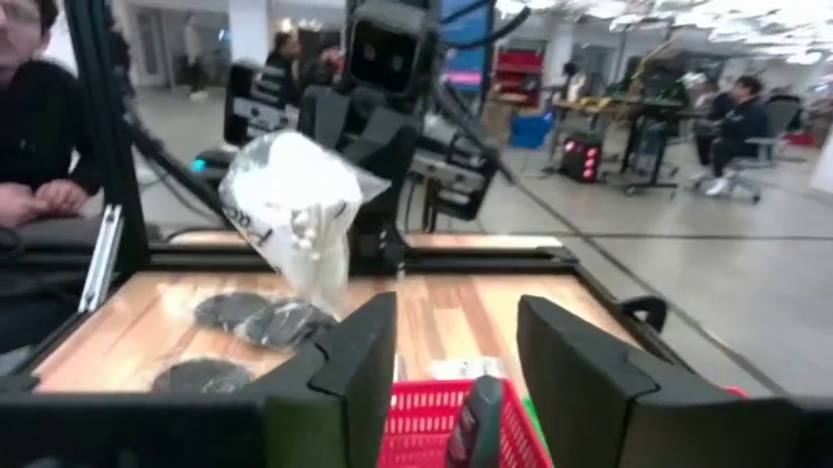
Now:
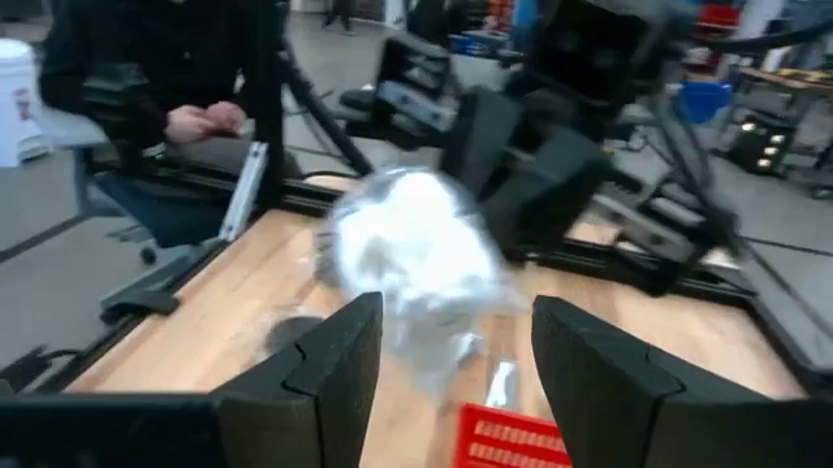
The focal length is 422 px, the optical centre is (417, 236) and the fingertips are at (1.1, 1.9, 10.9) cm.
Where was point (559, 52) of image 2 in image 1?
[365, 60]
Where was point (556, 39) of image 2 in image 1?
[361, 51]
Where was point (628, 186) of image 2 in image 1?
[434, 149]
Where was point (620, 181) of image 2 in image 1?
[428, 146]
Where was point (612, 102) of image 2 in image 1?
[407, 92]
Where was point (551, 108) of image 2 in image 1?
[369, 99]
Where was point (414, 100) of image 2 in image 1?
[263, 110]
